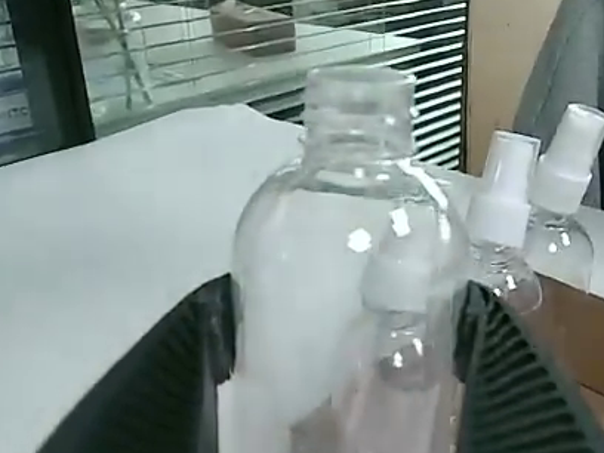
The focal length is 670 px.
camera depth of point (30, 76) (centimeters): 72.8
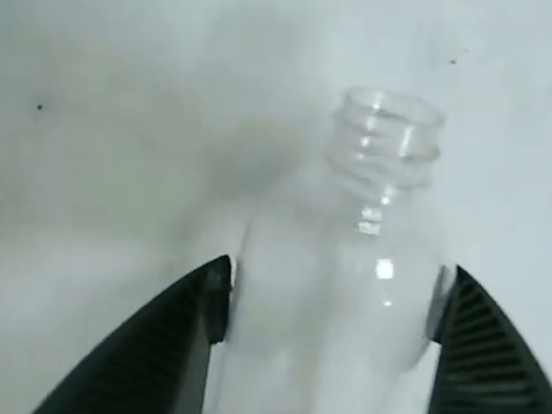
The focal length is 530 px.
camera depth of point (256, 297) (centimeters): 13.7
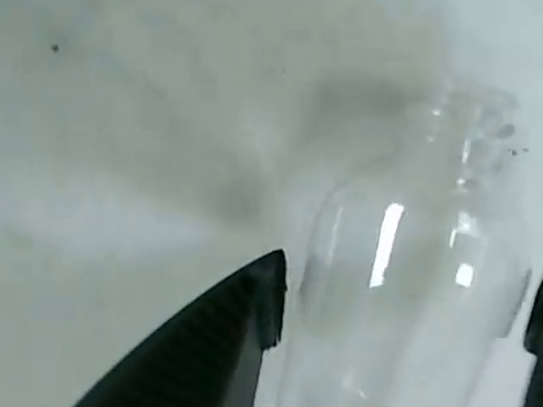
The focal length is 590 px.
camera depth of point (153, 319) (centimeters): 13.9
